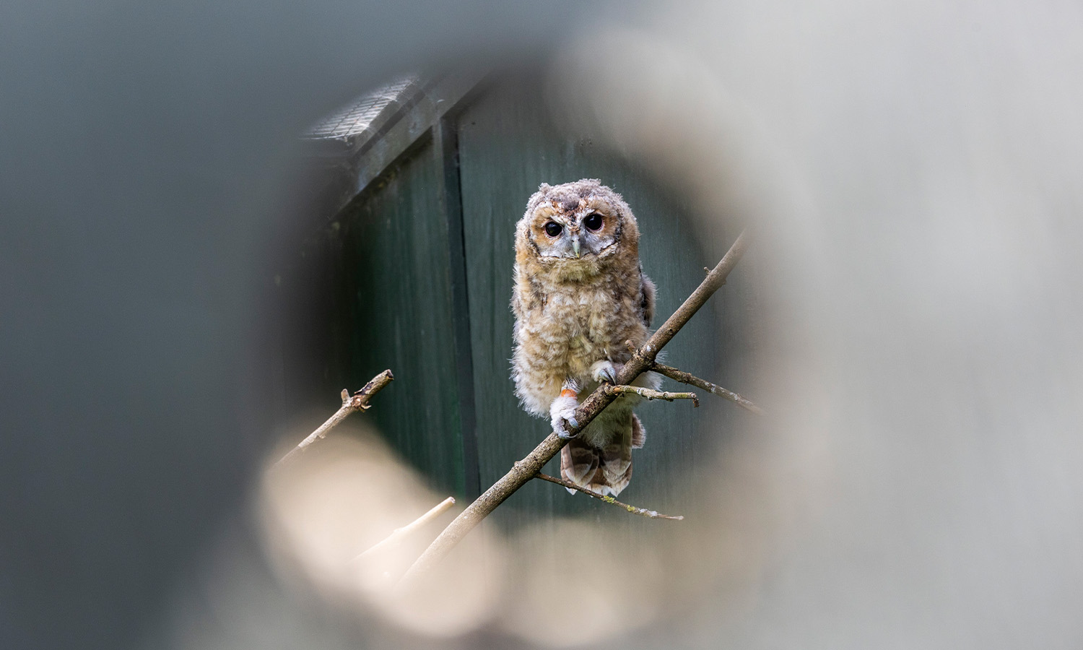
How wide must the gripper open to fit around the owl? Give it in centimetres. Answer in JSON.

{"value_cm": 13.4}

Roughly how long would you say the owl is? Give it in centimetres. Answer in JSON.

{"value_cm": 30.1}

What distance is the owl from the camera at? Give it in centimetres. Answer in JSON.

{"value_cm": 82.7}

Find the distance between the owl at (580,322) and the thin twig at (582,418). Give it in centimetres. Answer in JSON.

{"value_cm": 11.5}

